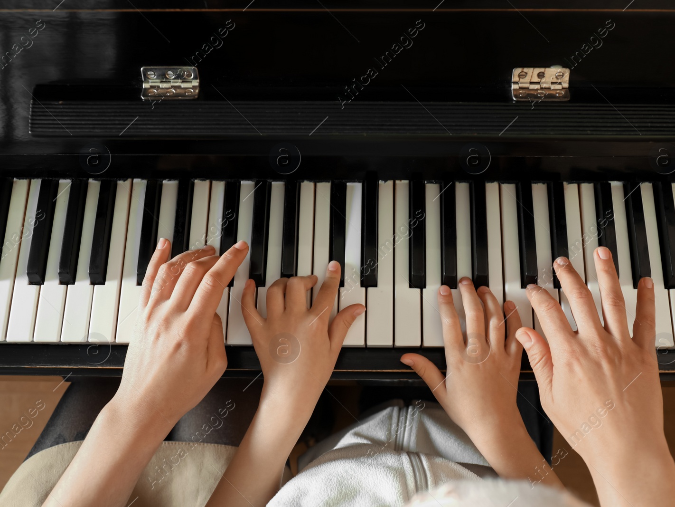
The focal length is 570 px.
Please report the distance between the lens and the black piano key at (370, 233). A rough figure will do. Say it as you would aloud. -> twenty inches
